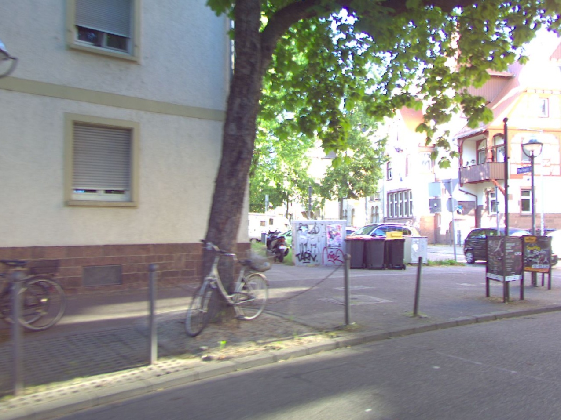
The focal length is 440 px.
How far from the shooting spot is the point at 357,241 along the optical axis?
589 inches

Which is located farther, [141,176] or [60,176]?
[141,176]

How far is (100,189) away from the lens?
8.96 m

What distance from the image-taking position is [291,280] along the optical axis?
10764 millimetres

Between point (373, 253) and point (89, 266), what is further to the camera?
point (373, 253)

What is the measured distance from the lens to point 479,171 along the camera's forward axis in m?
35.8

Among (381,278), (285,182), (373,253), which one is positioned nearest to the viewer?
(381,278)

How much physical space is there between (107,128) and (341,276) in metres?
6.82

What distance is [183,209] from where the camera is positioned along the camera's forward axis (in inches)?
386

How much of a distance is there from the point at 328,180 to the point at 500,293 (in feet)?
65.7

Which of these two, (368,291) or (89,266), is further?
(368,291)

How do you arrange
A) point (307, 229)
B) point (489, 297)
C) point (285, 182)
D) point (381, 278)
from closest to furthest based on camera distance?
1. point (489, 297)
2. point (381, 278)
3. point (307, 229)
4. point (285, 182)

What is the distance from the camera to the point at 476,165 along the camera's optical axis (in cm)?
3616

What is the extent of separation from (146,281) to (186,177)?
240cm

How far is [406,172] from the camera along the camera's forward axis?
4287 centimetres

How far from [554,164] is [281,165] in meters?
21.3

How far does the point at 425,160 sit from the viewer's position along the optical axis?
4289 centimetres

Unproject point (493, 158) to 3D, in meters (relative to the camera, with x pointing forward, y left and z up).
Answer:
(34.26, -16.08, 3.73)

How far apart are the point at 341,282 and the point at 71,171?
6556 mm

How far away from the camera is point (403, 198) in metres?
43.7

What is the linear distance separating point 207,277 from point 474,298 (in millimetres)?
5649

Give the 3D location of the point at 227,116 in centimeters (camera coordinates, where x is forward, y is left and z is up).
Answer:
(635, 78, 131)

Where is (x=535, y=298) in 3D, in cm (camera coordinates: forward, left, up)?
(898, -505, -169)
